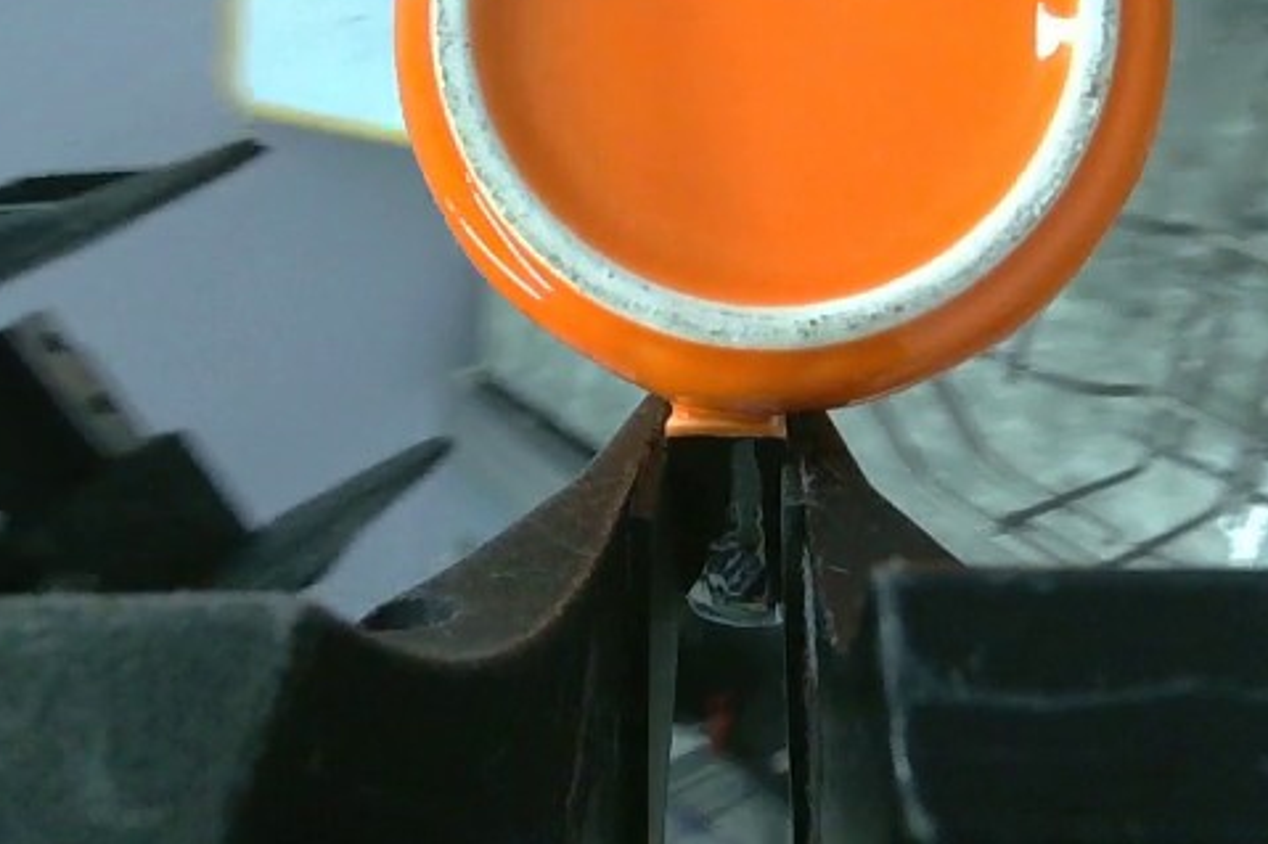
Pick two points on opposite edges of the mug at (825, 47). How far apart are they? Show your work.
Actual span: about 8.0 cm
Edge pixels: (398, 47), (1168, 47)
Span in pixels = 1168 - 398 = 770 px
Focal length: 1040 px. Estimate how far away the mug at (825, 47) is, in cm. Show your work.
Depth = focal length * actual span / span in pixels = 1040 * 8.0 / 770 = 10.8 cm
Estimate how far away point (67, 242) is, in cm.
23.3
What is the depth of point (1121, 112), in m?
0.108
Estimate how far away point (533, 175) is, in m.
0.107
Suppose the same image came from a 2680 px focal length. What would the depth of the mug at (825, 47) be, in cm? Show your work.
Depth = focal length * actual span / span in pixels = 2680 * 8.0 / 770 = 27.8 cm
